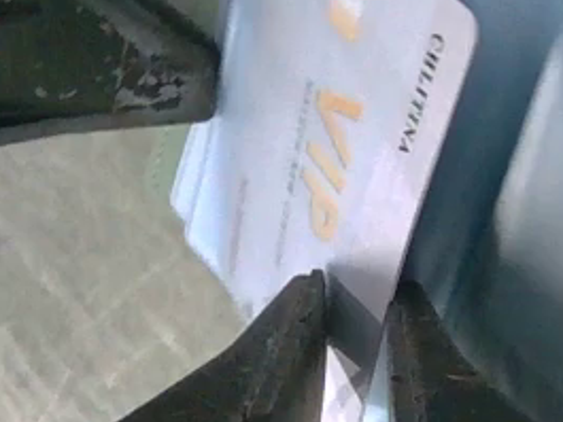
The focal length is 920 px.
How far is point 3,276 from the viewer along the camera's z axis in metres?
0.298

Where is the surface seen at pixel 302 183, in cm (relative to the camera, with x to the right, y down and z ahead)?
(0.4, -0.5, 15.1)

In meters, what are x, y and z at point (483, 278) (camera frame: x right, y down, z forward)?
(0.030, 0.010, 0.133)

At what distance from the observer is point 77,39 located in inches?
6.49

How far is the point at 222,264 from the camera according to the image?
7.22 inches

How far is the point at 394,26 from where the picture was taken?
0.126 m

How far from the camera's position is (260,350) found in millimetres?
109

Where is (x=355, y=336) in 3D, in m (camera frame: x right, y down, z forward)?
(0.012, 0.019, 0.143)

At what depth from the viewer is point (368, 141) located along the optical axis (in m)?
0.135

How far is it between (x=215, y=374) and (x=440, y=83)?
0.157 feet

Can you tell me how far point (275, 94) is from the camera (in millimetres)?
156

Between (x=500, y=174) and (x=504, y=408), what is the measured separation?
0.047 m

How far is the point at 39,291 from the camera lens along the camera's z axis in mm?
281

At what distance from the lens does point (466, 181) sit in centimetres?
12.7

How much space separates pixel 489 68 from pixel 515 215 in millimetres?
22

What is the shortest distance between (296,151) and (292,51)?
0.016 m

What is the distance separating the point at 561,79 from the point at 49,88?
0.093 meters

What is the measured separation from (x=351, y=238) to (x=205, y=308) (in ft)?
0.270
